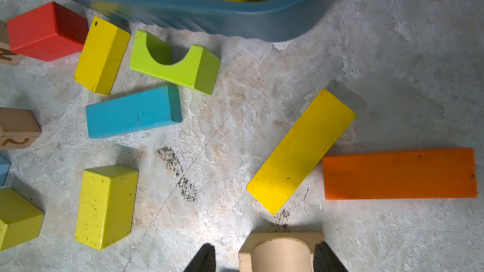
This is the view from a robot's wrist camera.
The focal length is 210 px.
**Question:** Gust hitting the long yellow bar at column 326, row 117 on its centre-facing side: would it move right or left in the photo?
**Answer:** right

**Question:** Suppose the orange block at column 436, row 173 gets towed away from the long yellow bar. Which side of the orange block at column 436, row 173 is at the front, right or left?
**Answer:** right

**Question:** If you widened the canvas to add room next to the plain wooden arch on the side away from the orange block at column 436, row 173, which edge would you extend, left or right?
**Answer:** left

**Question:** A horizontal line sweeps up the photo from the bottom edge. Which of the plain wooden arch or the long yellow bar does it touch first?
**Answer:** the plain wooden arch

